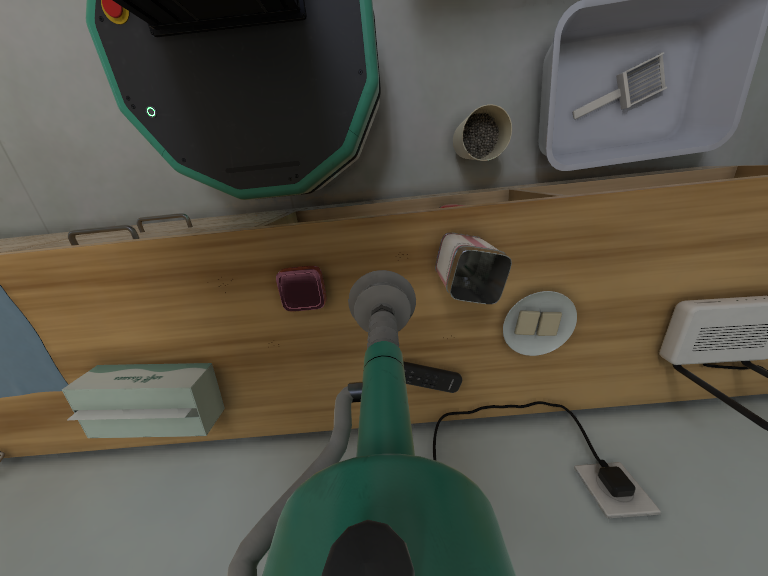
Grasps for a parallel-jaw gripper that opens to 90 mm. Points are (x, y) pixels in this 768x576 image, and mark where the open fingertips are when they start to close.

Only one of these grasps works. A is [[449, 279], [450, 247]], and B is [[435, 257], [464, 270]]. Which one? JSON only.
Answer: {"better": "B", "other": "finger_hits_object"}

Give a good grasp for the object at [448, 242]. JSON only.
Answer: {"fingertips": [[435, 245], [467, 268]]}

